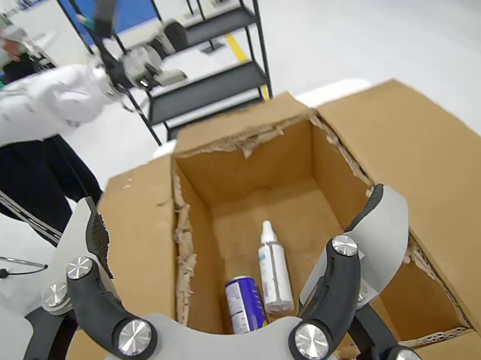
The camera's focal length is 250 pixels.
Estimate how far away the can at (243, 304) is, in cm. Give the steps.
Actual span ≈ 4.4 cm
Endpoints: (228, 307), (261, 301)
Span in pixels = √((261 - 228)² + (307 - 301)²) = 34 px
Depth = focal length × actual span / span in pixels = 250 × 4.4 / 34 = 32.4 cm
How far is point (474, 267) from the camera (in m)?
0.168
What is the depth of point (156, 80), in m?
0.422
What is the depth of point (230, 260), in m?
0.412
